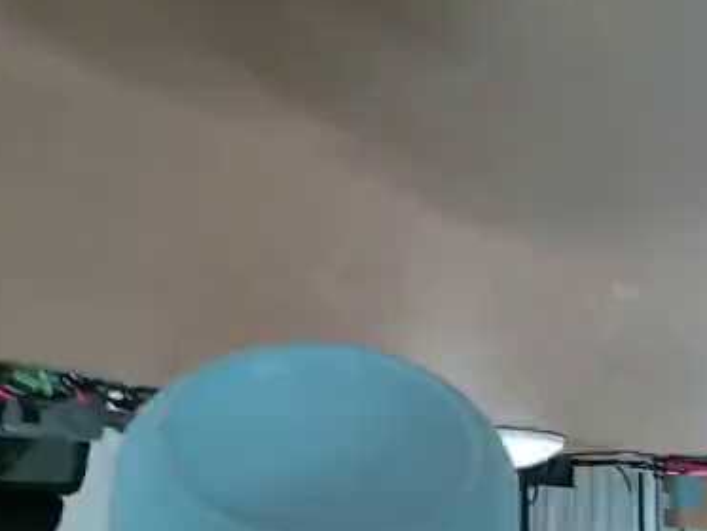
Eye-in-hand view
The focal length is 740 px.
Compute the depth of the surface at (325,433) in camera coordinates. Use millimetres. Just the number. 103
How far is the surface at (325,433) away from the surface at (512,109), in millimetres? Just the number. 81
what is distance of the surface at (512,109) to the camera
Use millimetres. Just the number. 150
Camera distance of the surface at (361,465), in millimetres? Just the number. 98
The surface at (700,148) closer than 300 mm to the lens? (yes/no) Yes
